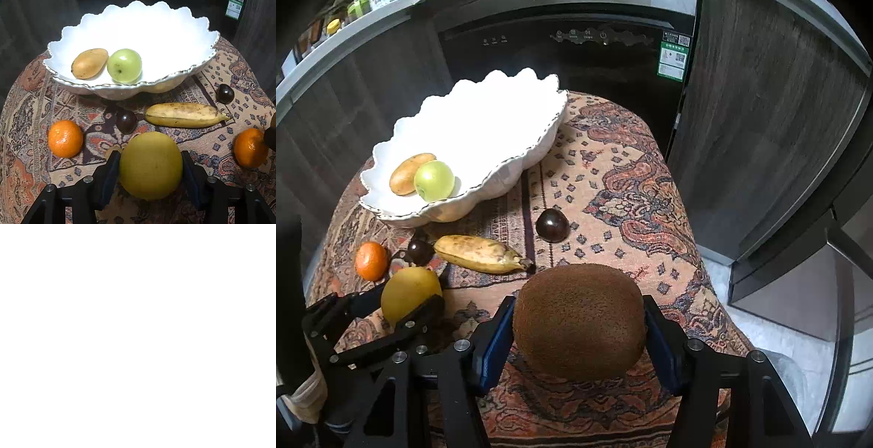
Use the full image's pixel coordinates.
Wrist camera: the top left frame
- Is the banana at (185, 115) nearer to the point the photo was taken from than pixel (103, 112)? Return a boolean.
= True
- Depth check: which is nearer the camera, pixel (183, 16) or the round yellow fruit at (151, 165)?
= round yellow fruit at (151, 165)
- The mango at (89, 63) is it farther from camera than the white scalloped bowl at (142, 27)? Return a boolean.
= False
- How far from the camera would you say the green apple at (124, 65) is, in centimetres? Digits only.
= 16.7
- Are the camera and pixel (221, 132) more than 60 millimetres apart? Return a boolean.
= True
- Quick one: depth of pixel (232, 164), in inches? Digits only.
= 5.0
